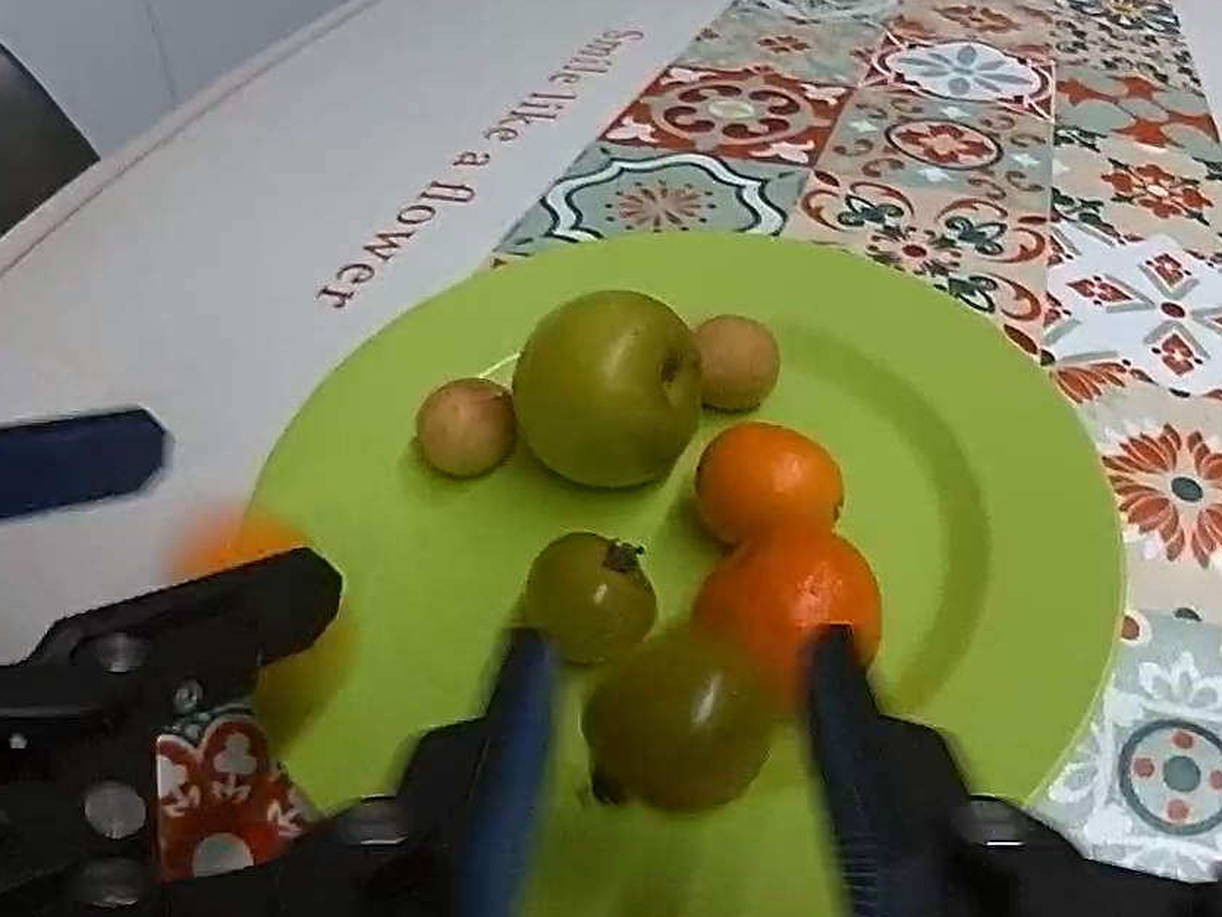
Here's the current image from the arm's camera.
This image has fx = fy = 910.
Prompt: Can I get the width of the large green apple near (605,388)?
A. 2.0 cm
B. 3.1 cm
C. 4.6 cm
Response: C

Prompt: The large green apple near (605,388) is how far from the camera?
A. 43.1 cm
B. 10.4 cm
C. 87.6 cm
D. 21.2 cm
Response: D

